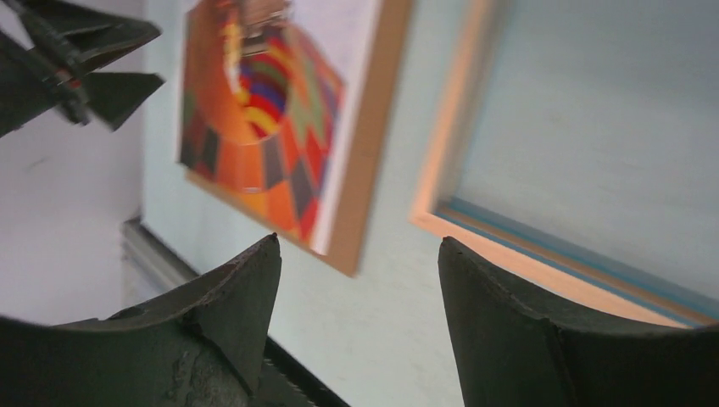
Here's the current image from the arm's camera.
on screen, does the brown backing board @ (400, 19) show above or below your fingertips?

above

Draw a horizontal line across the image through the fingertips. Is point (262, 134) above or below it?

above

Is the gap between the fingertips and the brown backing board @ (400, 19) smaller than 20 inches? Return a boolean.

true

